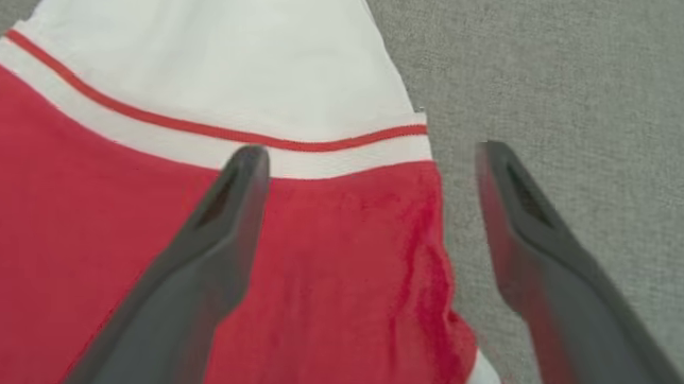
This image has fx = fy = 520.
nearest to cam (the point at [667, 228]|the point at [426, 316]): The point at [426, 316]
camera distance the point at [654, 69] minus the point at [431, 172]: 45 millimetres
the point at [654, 69] → the point at [426, 316] length: 156 millimetres
the point at [485, 128] distance from lens: 201 millimetres
camera depth of the point at [2, 22]: 189 millimetres
the point at [171, 333] observed depth: 72 millimetres
Euclidean distance the point at [431, 172] to the point at [485, 128]: 39 millimetres
the point at [171, 333] to the point at [2, 22] straight line: 178 millimetres
